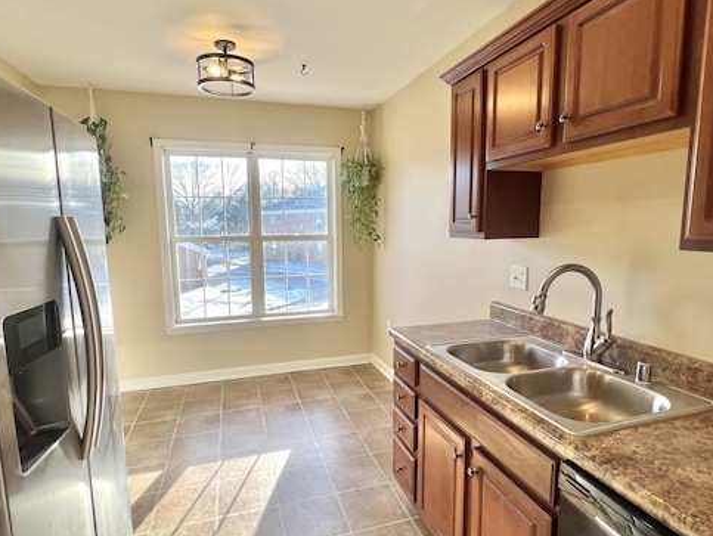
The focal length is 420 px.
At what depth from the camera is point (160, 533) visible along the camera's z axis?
2062 mm

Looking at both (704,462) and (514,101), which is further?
(514,101)

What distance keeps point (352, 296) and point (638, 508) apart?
356 cm

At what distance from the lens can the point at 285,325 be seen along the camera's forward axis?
4214 millimetres

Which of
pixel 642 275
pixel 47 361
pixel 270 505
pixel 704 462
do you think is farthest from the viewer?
pixel 270 505

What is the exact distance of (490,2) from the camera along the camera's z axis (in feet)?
7.24

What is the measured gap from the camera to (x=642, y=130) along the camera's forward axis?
1.23 metres

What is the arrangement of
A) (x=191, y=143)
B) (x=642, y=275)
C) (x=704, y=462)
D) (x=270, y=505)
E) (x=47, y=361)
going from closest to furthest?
(x=704, y=462), (x=47, y=361), (x=642, y=275), (x=270, y=505), (x=191, y=143)

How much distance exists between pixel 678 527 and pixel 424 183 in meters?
2.66

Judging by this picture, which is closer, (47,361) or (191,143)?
(47,361)

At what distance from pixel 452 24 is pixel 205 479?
3.01 m

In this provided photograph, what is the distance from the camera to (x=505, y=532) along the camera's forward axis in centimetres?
134

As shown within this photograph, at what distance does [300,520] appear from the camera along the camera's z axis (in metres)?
2.14

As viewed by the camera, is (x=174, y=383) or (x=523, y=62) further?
(x=174, y=383)

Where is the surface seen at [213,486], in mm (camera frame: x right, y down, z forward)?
(-827, 1265, 2435)

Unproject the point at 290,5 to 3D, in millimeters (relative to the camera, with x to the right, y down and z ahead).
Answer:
(-341, -1354, 2235)

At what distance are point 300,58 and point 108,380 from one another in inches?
90.0

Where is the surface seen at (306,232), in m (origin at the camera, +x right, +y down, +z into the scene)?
(-0.50, -0.35, 4.24)

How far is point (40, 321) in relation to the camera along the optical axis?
114 cm

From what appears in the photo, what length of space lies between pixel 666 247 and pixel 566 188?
1.74 feet

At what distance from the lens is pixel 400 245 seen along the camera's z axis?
12.0ft

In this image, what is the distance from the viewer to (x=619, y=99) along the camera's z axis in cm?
127

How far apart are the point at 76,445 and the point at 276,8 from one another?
7.14 feet
